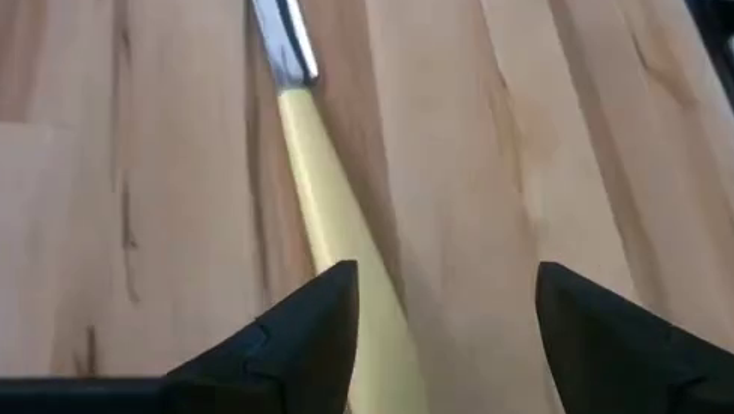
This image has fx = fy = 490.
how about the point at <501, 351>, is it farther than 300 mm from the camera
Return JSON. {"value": false}
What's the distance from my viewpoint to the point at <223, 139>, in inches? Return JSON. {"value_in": 5.8}
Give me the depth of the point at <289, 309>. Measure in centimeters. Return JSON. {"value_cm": 8.1}
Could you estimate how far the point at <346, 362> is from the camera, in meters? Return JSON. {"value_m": 0.091}
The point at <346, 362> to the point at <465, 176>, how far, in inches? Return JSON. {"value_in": 3.6}
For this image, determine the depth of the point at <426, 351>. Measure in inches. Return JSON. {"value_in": 5.5}
